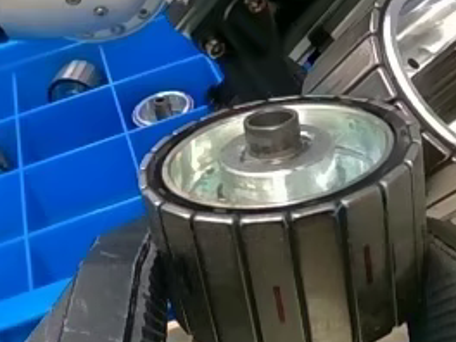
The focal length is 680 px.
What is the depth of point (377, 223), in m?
0.08
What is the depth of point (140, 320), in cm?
7.3
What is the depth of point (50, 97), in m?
0.40
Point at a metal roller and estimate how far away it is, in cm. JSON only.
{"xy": [285, 202], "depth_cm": 7.8}
